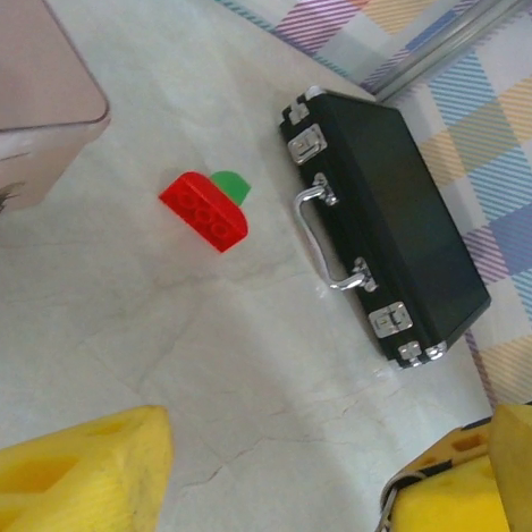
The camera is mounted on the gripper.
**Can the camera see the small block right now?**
Yes

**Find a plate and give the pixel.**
No plate in this image

